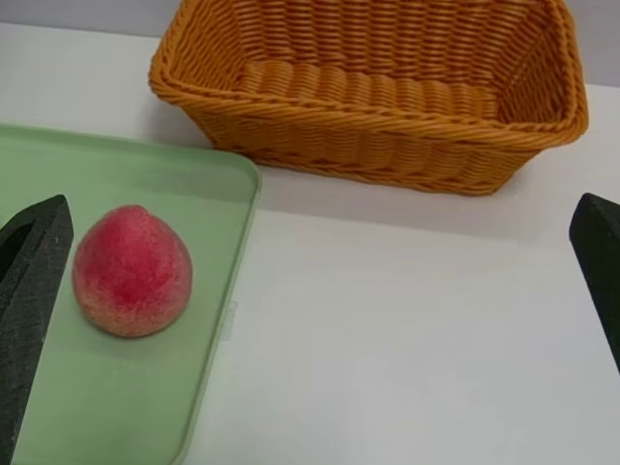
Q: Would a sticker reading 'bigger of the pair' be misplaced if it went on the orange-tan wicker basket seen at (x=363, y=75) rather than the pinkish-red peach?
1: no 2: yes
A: 1
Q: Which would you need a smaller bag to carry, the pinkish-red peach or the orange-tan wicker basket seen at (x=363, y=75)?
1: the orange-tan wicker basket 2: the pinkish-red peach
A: 2
